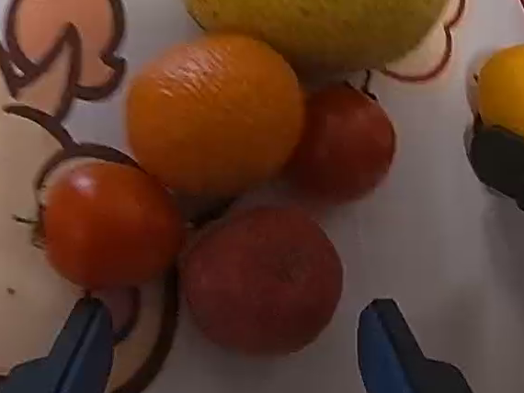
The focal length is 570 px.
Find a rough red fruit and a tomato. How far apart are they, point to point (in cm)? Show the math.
Rough red fruit: pixel (264, 279), depth ≈ 11.3 cm
Tomato: pixel (110, 226), depth ≈ 11.2 cm
Offset across the image ≈ 3.3 cm
Depth offset = 11.3 - 11.2 = 0.1 cm
Straight-line distance = sqrt(offset across the image^2 + depth offset^2) = sqrt(3.3^2 + 0.1^2) = 3.3 cm
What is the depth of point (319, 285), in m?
0.116
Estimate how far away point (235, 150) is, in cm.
11.4
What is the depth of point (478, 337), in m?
0.149
